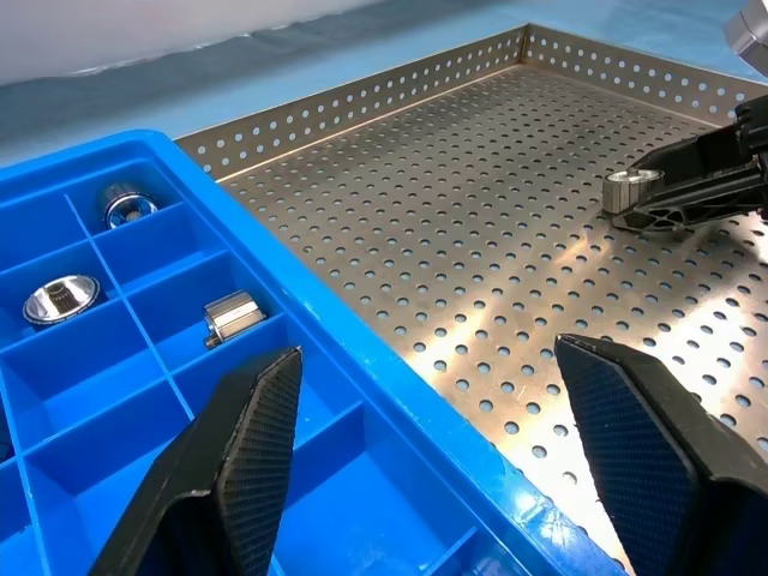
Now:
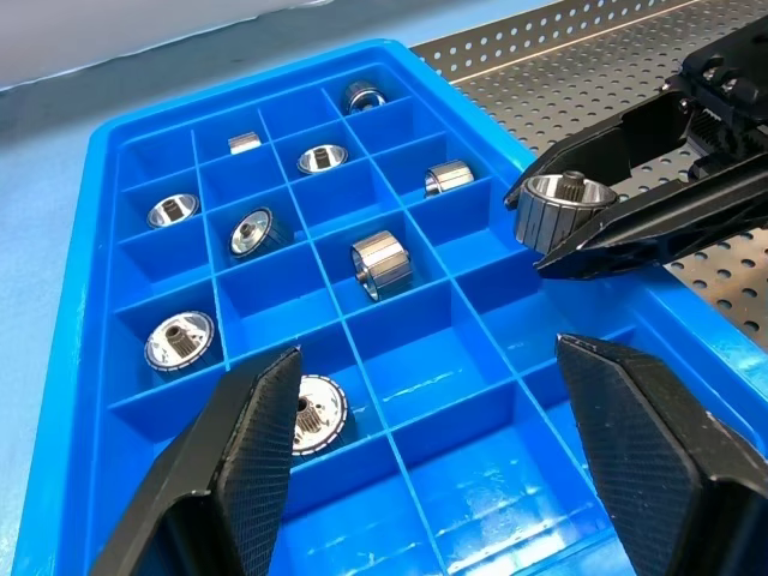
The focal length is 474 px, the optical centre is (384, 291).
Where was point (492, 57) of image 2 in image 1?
[286, 138]
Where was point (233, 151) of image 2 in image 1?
out of view
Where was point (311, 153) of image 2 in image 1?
[43, 292]
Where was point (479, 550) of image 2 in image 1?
out of view
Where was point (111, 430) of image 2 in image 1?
out of view
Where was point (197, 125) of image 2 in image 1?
out of view
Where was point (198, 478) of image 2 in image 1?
on the gripper
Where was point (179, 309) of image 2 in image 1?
out of view
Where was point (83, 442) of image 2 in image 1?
out of view
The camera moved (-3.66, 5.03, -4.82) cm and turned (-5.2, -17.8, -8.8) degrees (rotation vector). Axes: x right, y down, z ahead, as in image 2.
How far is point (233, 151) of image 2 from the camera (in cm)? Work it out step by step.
Match in image 1: out of view, so can't triangulate
Estimated depth: about 31.8 cm
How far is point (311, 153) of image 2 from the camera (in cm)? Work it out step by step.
Match in image 1: (43, 292)
Lens distortion: small
With the camera's turn undone = (43, 292) rotated by (5.2, 17.8, 8.8) degrees = (235, 217)
Shift in x = 235 - 311 = -76 px
Pixels from centre = 235 - 384 = -149 px
Depth = (focal length * move right - pixels from centre * move ahead) / shift = (474 * (-3.66) - (-149) * (-4.82)) / (-76) = (-1734.84 - 718.18) / (-76) = -2453.02 / (-76) = 32.3 cm
